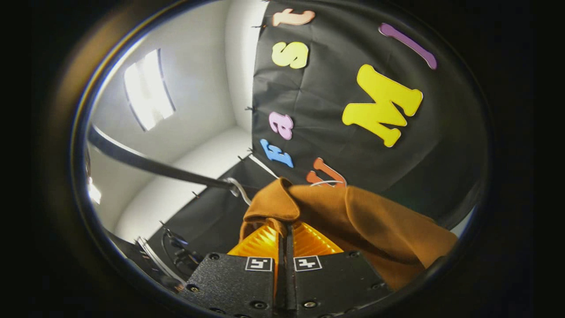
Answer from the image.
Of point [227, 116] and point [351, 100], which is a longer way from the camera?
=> point [227, 116]
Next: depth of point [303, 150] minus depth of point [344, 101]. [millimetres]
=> 448
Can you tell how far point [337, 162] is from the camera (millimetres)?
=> 877
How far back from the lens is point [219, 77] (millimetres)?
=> 1369
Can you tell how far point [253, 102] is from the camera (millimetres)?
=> 980
